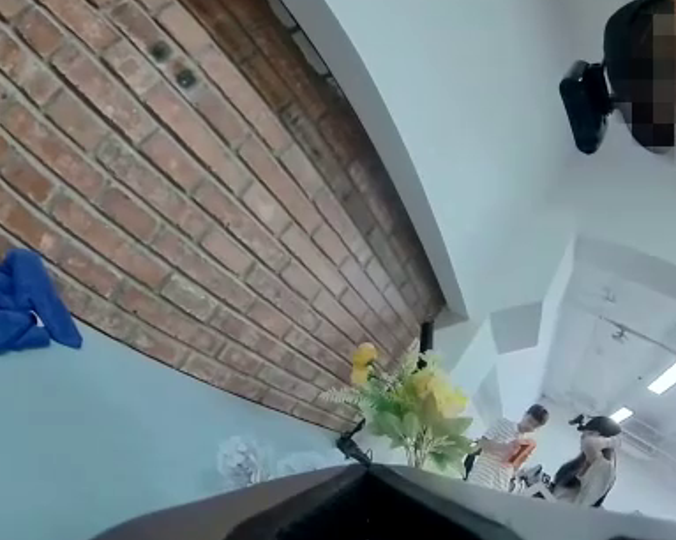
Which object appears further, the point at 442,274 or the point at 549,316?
the point at 549,316

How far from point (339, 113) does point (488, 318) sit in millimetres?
870

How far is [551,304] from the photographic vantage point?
990 mm

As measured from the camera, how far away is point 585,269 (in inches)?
81.88

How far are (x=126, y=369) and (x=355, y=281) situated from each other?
0.576 m

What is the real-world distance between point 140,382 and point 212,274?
0.242 meters

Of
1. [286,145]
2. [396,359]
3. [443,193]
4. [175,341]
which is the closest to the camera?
[175,341]

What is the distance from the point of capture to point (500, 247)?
3.235 ft

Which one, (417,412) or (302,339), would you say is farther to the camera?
(302,339)

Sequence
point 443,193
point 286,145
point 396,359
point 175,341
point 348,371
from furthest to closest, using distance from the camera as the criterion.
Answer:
point 396,359 → point 348,371 → point 443,193 → point 286,145 → point 175,341

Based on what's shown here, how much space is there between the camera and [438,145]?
619mm

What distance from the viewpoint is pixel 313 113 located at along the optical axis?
57.1 cm

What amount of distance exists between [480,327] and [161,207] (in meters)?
1.044

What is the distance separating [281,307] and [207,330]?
0.583 feet

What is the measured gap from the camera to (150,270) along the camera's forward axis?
1.477ft

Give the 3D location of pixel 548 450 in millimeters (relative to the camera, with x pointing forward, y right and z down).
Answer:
(3217, 3842, 3109)

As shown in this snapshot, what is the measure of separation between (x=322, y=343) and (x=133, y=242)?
511mm

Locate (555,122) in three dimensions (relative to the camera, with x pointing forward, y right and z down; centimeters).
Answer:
(108.1, 105.7, -82.0)

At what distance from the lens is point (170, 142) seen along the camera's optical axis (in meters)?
0.429

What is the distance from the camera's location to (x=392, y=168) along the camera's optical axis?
2.117ft

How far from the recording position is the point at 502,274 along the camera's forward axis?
997 mm

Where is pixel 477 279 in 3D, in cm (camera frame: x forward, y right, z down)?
(92.4, 51.8, 2.0)

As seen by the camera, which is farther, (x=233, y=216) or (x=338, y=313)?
(x=338, y=313)
